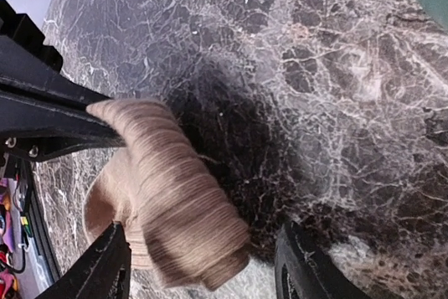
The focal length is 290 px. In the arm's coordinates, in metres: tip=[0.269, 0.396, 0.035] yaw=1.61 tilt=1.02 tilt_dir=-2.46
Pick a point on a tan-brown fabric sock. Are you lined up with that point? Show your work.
Tan-brown fabric sock: at (186, 233)
Going straight down, the gripper lands at: (202, 253)
Error right in the picture ≈ -0.001 m
Error up in the picture ≈ 0.009 m
Picture right, in the arm's axes = (cos(yaw), sin(yaw)) = (cos(1.61), sin(1.61)) = (-0.039, 0.999)
Picture up, in the arm's axes = (-sin(yaw), cos(yaw)) = (-0.999, -0.039)
Move = error right × picture right + error up × picture up = -0.001 × (-0.039, 0.999) + 0.009 × (-0.999, -0.039) = (-0.009, -0.001) m
Goal = tip + move = (0.269, 0.396) + (-0.009, -0.001) = (0.260, 0.395) m
Length of the move = √((-0.009)² + (-0.001)²) = 0.009 m
Lined up (within 0.02 m)? 0.009 < 0.02, so yes
